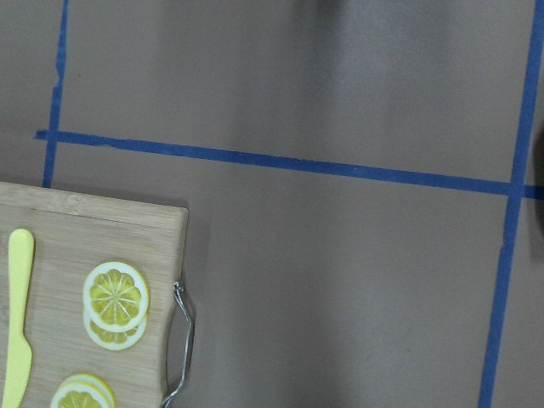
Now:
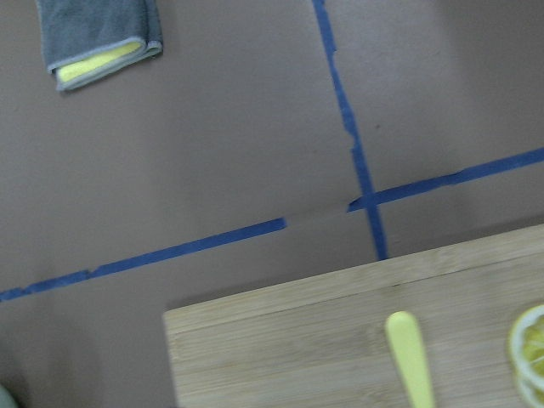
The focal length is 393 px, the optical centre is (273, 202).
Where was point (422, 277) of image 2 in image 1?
[52, 210]
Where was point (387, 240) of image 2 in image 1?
[52, 173]
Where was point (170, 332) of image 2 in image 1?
out of view
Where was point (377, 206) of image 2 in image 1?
[56, 142]
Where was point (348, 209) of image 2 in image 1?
[35, 136]
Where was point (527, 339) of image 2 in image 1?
[97, 283]
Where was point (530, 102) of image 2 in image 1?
[196, 104]
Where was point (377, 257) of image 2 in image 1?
[39, 184]
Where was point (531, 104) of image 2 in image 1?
[196, 105]
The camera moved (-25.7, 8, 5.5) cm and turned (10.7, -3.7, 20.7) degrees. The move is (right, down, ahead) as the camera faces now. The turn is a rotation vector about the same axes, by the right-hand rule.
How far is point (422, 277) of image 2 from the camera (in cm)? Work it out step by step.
Match in image 1: (52, 210)
Lens distortion: small
With the camera's turn undone = (52, 210) rotated by (-10.7, 3.7, -20.7) degrees = (106, 356)
Disparity in x = 106 - 422 = -316 px
Pixels from centre = 106 - 273 = -167 px
Depth = (focal length × move right - pixels from centre × move ahead) / disparity = (393 × (-25.7) - (-167) × 5.5) / (-316) = (-10100.1 - (-918.5)) / (-316) = -9181.6 / (-316) = 29.1 cm
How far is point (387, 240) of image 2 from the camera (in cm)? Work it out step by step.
Match in image 1: (52, 173)
Lens distortion: small
With the camera's turn undone = (52, 173) rotated by (-10.7, 3.7, -20.7) degrees = (96, 320)
Disparity in x = 96 - 387 = -291 px
Pixels from centre = 96 - 273 = -177 px
Depth = (focal length × move right - pixels from centre × move ahead) / disparity = (393 × (-25.7) - (-177) × 5.5) / (-291) = (-10100.1 - (-973.5)) / (-291) = -9126.6 / (-291) = 31.4 cm
